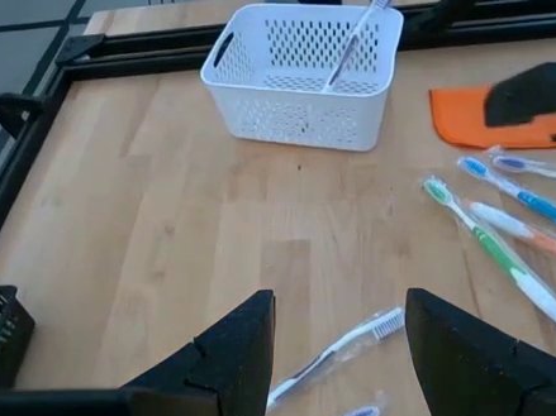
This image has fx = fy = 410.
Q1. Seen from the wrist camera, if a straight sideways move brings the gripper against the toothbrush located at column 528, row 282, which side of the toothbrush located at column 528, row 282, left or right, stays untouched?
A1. right

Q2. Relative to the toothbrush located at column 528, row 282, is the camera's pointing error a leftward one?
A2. yes

